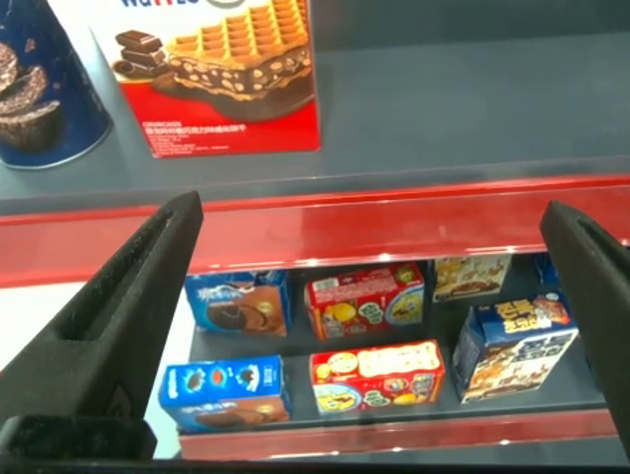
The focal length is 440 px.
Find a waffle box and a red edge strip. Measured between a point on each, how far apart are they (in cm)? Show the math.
Waffle box: at (207, 50), depth ≈ 19.4 cm
Red edge strip: at (582, 424), depth ≈ 55.8 cm
Difference across the image ≈ 49.7 cm
Depth difference = 55.8 − 19.4 = 36.4 cm
Straight-line distance = √(difference across the image² + depth difference²) = √(49.7² + 36.4²) = 61.6 cm
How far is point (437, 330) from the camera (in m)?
0.629
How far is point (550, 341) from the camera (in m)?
0.464
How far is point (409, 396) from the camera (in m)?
0.536
